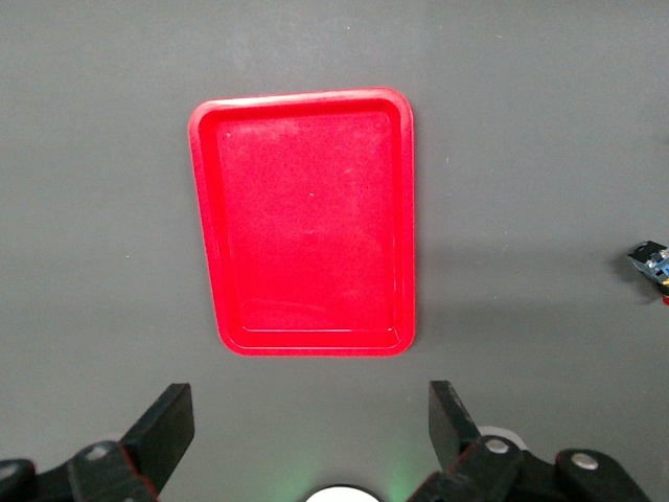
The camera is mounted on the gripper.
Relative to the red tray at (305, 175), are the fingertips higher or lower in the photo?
Lower.
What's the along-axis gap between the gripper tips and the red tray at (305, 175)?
0.355 m.
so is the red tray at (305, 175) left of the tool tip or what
Yep.
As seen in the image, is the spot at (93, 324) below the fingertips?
Nope.
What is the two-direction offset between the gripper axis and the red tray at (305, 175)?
0.030 m left; 0.132 m up.
